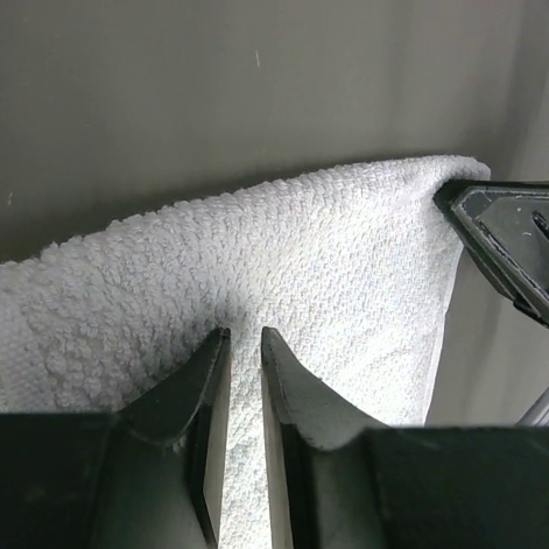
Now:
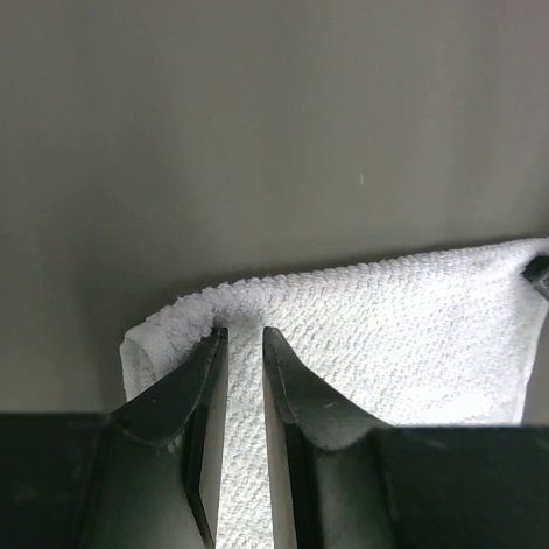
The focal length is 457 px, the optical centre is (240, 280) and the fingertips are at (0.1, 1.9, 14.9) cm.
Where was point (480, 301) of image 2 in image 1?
[403, 222]
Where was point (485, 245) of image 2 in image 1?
[407, 158]
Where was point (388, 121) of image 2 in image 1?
out of view
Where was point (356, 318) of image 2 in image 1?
[280, 250]
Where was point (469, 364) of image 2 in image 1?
[391, 293]
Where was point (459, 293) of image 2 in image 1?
[385, 213]
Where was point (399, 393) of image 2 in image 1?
[319, 331]
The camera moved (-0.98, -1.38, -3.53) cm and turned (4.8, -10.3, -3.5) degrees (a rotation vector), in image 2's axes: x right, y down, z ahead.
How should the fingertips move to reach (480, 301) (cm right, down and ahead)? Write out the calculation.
Same point in image 1: (403, 222)
Lens distortion: small
Corrected for the turn = (403, 222) rotated by (-4.8, 10.3, 3.5) degrees = (504, 271)
Shift in y = 271 - 301 = -30 px
Pixels from centre = 271 - 280 = -9 px
Depth = (focal length · move down - pixels from centre · move ahead) / shift = (457 · (-1.38) - (-9) · (-3.53)) / (-30) = (-630.66 - 31.77) / (-30) = -662.43 / (-30) = 22.1 cm
Right of the camera ≈ 11.8 cm
Down from the camera ≈ 1.0 cm
Offset = (right, down, depth) - fingertips = (11.8, 1.0, 22.1) - (0.1, 1.9, 14.9) = (11.7, -0.9, 7.2) cm
If I closed now, would that point be between the fingertips? no
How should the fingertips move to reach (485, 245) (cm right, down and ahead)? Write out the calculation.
Same point in image 1: (407, 158)
Lens distortion: small
Corrected for the turn = (407, 158) rotated by (-4.8, 10.3, 3.5) degrees = (510, 203)
Shift in y = 203 - 245 = -42 px
Pixels from centre = 203 - 280 = -77 px
Depth = (focal length · move down - pixels from centre · move ahead) / shift = (457 · (-1.38) - (-77) · (-3.53)) / (-42) = (-630.66 - 271.81) / (-42) = -902.47 / (-42) = 21.5 cm
Right of the camera ≈ 11.7 cm
Down from the camera ≈ -1.7 cm
Offset = (right, down, depth) - fingertips = (11.7, -1.7, 21.5) - (0.1, 1.9, 14.9) = (11.6, -3.6, 6.6) cm
If I closed now, would that point be between the fingertips? no
